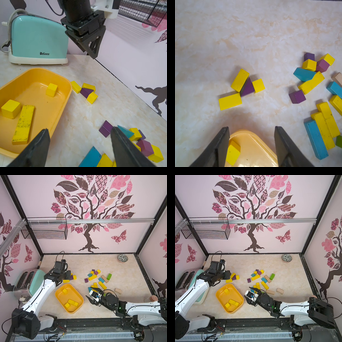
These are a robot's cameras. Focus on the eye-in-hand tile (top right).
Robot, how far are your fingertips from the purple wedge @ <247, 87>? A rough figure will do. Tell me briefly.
Something like 6 inches.
